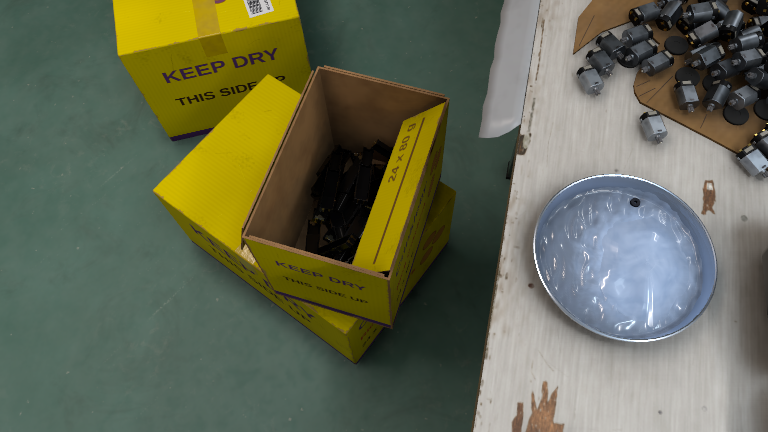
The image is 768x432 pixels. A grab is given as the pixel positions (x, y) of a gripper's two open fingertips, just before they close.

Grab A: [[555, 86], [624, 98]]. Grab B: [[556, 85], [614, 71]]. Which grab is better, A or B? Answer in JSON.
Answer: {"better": "A", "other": "blocked"}

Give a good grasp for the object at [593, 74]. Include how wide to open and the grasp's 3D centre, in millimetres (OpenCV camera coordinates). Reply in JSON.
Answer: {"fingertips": [[573, 66], [606, 103]], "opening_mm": 54, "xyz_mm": [208, -133, 637]}

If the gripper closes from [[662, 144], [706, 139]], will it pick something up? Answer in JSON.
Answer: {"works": false, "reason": "finger_hits_object"}

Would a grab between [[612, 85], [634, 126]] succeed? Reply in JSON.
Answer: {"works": false, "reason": "slips"}

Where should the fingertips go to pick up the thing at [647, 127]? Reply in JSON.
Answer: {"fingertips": [[632, 135], [672, 128]]}

